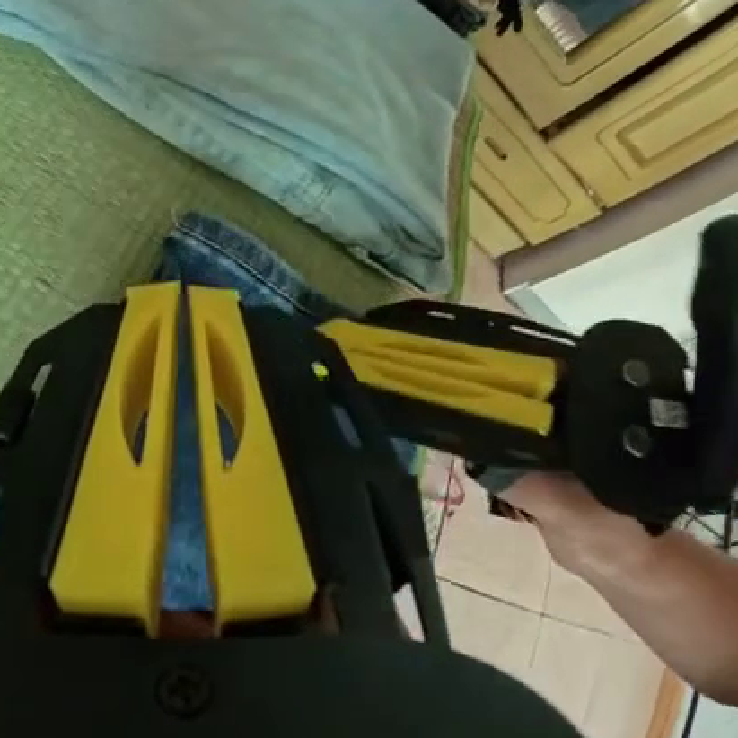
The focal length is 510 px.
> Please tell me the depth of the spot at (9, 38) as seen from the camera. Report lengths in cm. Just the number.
31.5
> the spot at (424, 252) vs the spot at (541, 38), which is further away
spot at (541, 38)
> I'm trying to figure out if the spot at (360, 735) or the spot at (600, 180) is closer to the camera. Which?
spot at (360, 735)
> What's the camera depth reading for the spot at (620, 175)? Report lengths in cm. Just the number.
198.3
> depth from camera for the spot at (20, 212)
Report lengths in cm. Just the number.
30.8
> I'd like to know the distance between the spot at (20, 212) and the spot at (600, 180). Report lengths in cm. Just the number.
224.6
